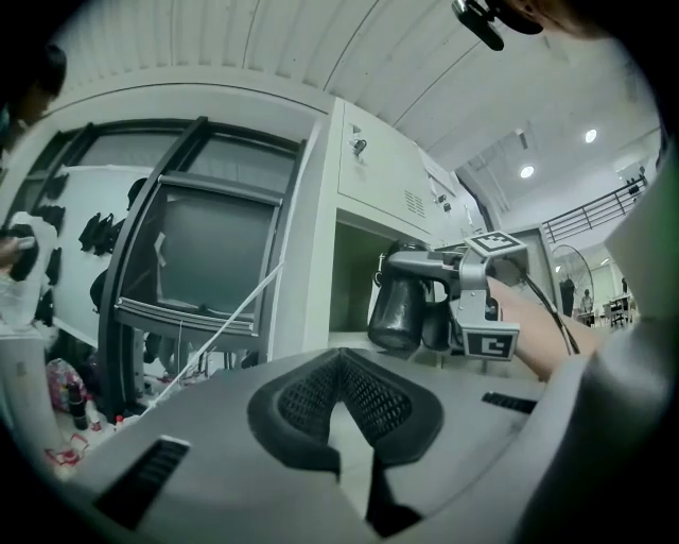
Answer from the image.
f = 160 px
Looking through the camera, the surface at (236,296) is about thirty-four inches away.
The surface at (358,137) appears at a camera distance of fourteen inches.
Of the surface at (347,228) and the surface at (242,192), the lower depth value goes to the surface at (347,228).
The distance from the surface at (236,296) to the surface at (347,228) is thirty-four inches.
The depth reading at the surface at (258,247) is thirty-seven inches.
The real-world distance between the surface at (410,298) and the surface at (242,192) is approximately forty-five inches.
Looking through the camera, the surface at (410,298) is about eight inches away.
